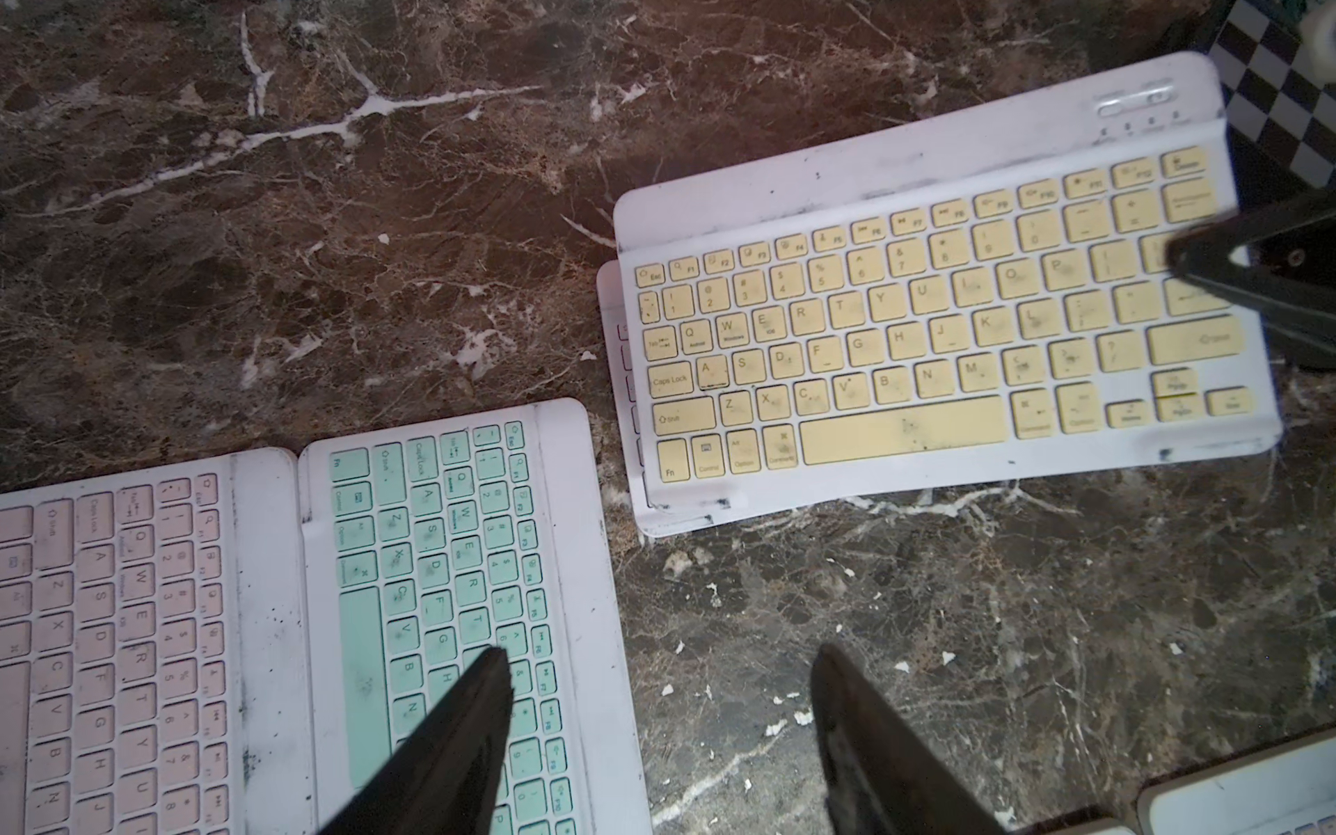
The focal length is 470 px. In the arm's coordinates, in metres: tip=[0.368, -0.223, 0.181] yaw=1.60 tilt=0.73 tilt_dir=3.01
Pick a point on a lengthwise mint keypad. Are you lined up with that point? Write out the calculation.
Lengthwise mint keypad: pixel (442, 572)
Spot straight below the gripper: (616, 587)
Error right in the picture ≈ -0.089 m
Error up in the picture ≈ 0.009 m
Picture right, in the arm's axes = (cos(yaw), sin(yaw)) = (cos(1.60), sin(1.60)) = (-0.029, 1.000)
Picture up, in the arm's axes = (-sin(yaw), cos(yaw)) = (-1.000, -0.029)
Move = error right · picture right + error up · picture up = -0.089 · (-0.029, 1.000) + 0.009 · (-1.000, -0.029) = (-0.006, -0.089) m
New position = tip + move = (0.368, -0.223) + (-0.006, -0.089) = (0.362, -0.312) m
Distance to move = √((-0.006)² + (-0.089)²) = 0.089 m
Lined up (within 0.02 m)? 0.089 ≥ 0.02, so no
